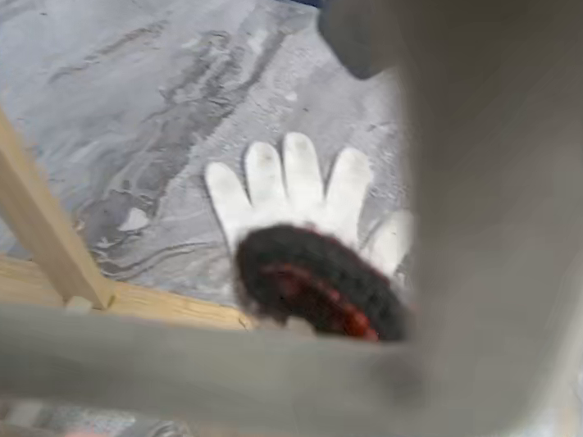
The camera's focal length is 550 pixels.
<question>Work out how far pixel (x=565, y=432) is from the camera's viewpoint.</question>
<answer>roughly 35.3 centimeters</answer>
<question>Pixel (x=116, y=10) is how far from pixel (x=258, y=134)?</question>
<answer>roughly 20.7 centimeters</answer>
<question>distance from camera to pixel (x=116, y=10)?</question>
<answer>roughly 59.7 centimeters</answer>
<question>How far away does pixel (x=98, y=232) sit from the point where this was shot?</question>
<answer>roughly 44.4 centimeters</answer>
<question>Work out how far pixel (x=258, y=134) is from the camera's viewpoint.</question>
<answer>roughly 50.8 centimeters</answer>
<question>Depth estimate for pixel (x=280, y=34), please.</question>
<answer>roughly 58.8 centimeters</answer>
